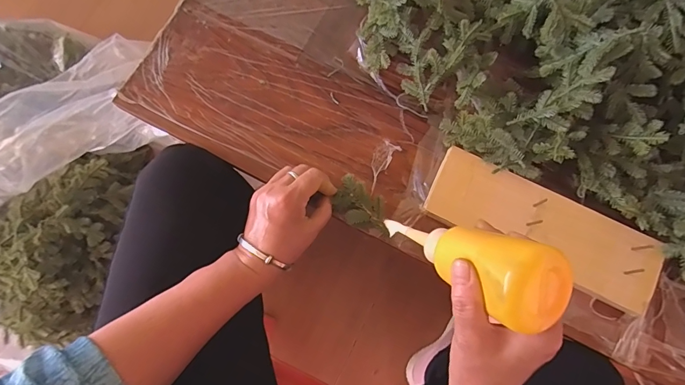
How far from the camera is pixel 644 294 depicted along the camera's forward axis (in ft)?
1.301

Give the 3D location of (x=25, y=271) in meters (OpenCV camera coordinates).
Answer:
(-0.477, 0.118, 0.592)

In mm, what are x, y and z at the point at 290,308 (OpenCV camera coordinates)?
(-108, 238, 811)

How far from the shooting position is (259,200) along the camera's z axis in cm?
38.4

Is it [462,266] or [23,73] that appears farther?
[23,73]

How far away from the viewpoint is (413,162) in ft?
1.473

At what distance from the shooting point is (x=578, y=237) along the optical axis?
1.335 ft

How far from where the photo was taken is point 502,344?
10.33 inches

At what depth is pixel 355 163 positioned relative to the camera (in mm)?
451

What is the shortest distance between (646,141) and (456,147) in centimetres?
18.2

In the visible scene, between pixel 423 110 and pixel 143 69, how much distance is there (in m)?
0.339

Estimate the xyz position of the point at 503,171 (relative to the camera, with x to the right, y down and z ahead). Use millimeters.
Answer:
(172, -23, 420)

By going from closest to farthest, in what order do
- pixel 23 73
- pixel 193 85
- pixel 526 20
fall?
pixel 526 20 → pixel 193 85 → pixel 23 73

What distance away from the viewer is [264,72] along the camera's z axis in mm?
475

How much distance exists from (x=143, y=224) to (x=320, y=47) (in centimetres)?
28.7

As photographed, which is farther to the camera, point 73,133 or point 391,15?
point 73,133

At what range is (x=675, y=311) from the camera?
0.407 meters

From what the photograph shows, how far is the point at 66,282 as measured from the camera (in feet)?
2.059

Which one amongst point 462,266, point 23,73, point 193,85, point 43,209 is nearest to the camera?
point 462,266

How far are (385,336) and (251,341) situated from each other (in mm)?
380

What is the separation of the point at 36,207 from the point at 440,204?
66.9 cm

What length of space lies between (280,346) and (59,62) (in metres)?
0.701
